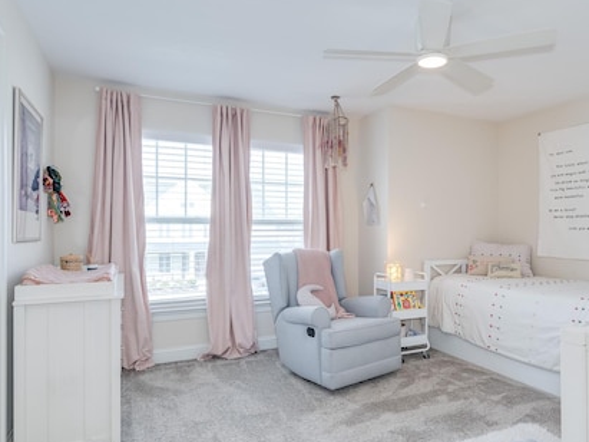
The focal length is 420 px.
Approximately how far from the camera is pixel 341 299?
3701mm

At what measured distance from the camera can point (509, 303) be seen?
3080mm

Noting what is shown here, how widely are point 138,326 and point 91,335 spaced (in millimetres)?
1431

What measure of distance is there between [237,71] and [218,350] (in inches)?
93.3

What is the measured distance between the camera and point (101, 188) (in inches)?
141

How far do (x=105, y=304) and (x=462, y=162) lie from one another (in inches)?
144

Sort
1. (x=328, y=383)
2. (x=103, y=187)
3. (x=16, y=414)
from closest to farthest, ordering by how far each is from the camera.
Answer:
(x=16, y=414) < (x=328, y=383) < (x=103, y=187)

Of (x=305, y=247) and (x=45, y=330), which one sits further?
(x=305, y=247)

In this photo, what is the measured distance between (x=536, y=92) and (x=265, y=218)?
2726mm

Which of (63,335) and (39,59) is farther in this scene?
(39,59)

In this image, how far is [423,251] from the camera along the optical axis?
164 inches

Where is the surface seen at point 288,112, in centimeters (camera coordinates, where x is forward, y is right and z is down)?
(425, -4, -108)

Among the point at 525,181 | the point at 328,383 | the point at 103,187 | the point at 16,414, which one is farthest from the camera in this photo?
the point at 525,181

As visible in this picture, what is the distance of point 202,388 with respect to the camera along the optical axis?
3.16m

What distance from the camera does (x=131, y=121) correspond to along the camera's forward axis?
370 cm

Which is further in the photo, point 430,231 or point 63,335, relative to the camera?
point 430,231

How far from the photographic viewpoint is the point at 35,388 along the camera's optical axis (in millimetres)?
2156

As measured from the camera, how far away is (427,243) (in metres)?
4.19

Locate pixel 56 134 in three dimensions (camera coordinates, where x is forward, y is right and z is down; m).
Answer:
(3.57, -1.86, -0.68)

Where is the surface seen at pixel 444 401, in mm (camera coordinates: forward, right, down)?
(2702, 1013, 1206)

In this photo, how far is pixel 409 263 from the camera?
4087 mm

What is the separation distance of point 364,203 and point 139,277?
224 cm

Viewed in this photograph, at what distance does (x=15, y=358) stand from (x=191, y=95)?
8.45 feet
